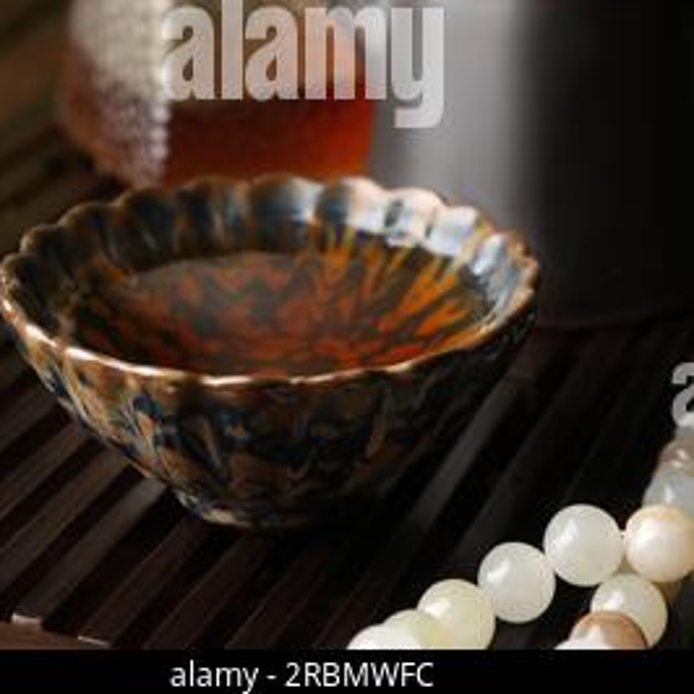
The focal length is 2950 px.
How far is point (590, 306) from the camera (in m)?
0.548
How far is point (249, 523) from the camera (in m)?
0.481
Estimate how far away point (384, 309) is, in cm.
51.8
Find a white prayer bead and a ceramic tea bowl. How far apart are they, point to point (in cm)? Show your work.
White prayer bead: pixel (583, 546), depth ≈ 47.1 cm
Ceramic tea bowl: pixel (270, 335), depth ≈ 51.3 cm
Gap in the image plane ≈ 5.9 cm
Depth gap = 51.3 − 47.1 = 4.2 cm
Straight-line distance = √(gap in the image plane² + depth gap²) = √(5.9² + 4.2²) = 7.2 cm
